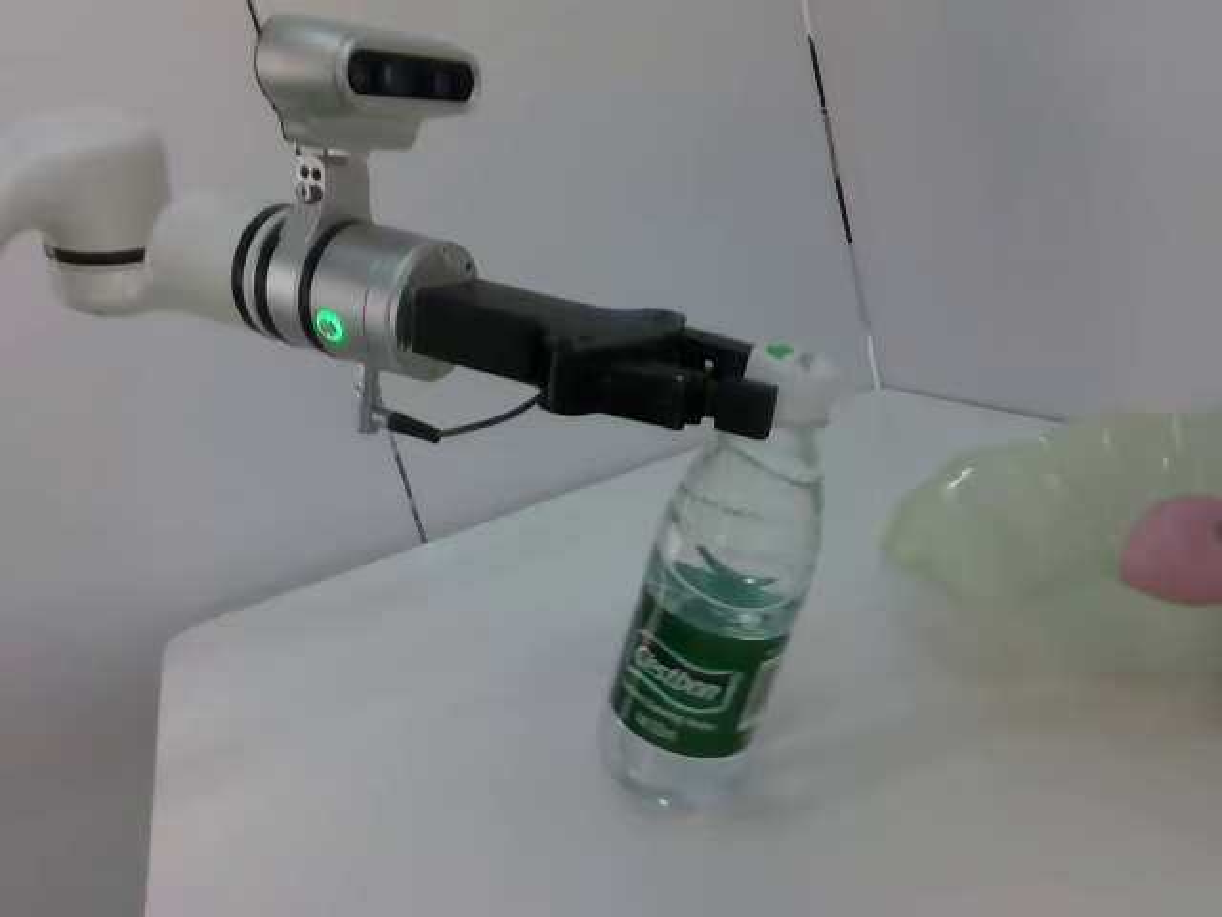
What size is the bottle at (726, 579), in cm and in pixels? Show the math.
True size ≈ 18.7 cm
Endpoints: (650, 800), (805, 352)
Size in pixels = √((805 − 650)² + (800 − 352)²) = 474 px
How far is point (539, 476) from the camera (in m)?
0.911
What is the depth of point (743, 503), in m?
0.409
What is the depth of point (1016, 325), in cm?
78.7
